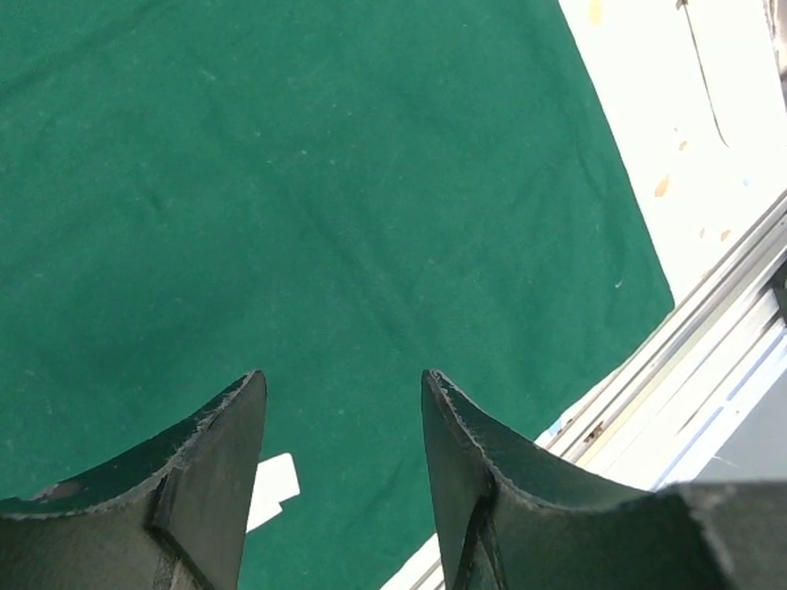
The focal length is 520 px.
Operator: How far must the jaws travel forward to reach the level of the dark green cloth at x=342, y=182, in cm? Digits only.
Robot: 12.3
